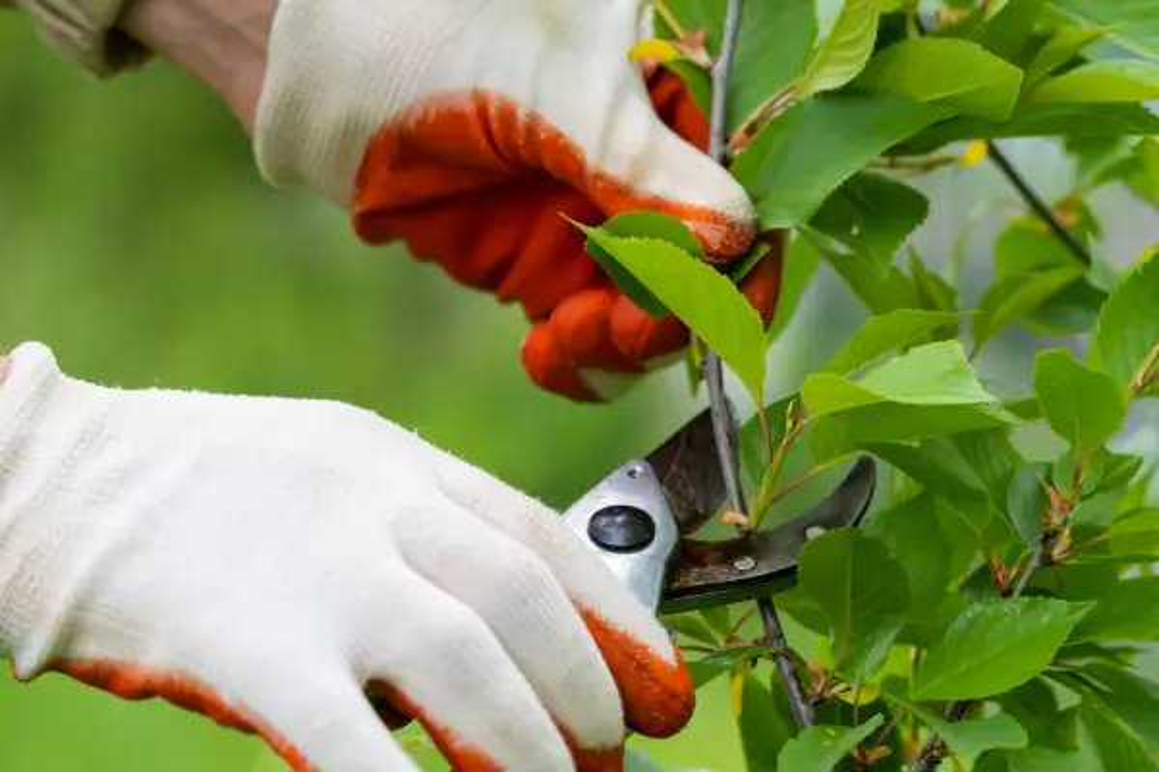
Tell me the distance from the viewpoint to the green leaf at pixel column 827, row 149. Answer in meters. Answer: 0.640m
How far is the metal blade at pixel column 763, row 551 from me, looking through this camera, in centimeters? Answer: 64.4cm
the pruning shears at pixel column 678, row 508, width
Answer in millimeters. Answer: 56mm
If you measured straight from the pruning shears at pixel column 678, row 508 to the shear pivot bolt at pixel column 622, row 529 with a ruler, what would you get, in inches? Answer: 1.3in
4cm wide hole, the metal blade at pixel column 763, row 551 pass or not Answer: yes
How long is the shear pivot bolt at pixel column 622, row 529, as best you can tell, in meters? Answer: 0.019m
